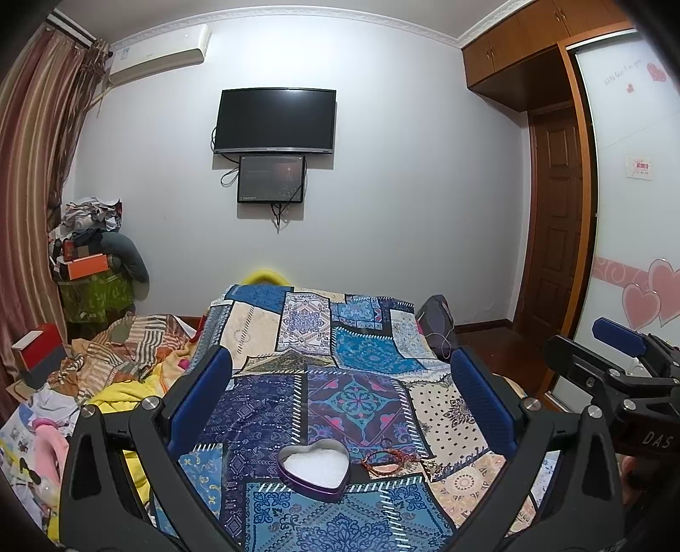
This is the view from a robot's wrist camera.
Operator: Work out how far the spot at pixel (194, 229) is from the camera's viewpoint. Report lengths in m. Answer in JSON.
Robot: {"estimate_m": 1.46}
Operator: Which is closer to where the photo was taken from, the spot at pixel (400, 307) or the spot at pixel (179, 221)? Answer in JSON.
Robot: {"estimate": "spot at pixel (400, 307)"}
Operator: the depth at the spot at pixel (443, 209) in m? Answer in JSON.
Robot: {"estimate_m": 1.72}
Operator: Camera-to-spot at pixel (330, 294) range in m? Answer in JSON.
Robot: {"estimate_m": 1.04}
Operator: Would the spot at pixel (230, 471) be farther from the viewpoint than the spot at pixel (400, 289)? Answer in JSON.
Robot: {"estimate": false}
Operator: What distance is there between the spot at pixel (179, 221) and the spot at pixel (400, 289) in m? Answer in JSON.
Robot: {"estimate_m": 1.57}
